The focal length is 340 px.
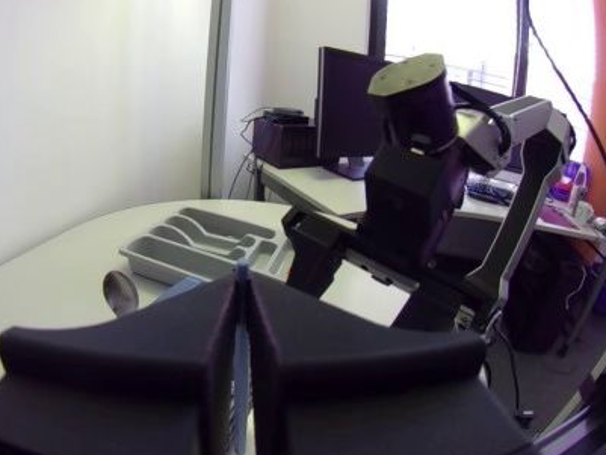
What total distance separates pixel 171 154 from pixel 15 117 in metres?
0.69

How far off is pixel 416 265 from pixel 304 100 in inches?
84.71

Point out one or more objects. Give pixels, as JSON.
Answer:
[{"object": "blue handle", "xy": [242, 360]}, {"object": "grey organizer tray", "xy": [197, 239]}]

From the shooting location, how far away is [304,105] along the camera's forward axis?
2196 millimetres

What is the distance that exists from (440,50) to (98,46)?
2.25m

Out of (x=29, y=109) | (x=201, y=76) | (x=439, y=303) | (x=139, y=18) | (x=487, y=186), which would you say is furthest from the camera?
(x=487, y=186)

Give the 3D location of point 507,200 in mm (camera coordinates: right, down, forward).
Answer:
(1028, -103, 1492)

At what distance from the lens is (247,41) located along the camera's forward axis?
5.341 ft

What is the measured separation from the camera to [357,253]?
0.773ft

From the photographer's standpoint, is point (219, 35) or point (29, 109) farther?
point (219, 35)

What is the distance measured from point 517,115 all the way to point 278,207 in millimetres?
854

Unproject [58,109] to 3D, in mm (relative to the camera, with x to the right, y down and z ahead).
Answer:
(-583, -278, 635)

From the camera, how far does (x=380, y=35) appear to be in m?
2.08

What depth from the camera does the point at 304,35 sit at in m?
2.01

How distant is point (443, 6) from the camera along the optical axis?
1.97 meters

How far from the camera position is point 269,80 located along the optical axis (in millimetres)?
2108

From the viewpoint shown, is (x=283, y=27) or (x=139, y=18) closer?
(x=139, y=18)

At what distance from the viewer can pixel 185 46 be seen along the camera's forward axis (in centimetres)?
110.1
